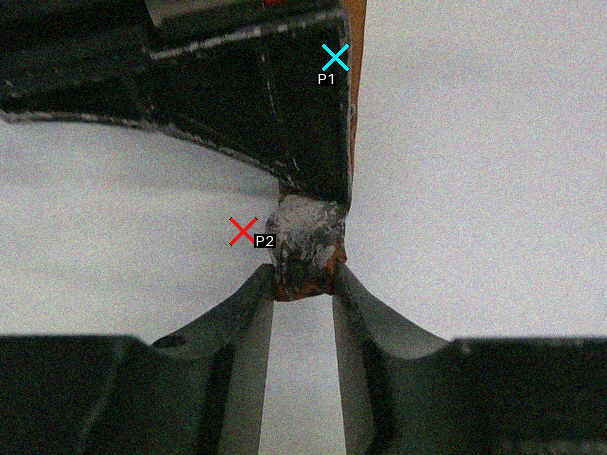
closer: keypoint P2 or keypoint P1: keypoint P1
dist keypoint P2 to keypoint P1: 10.9 cm
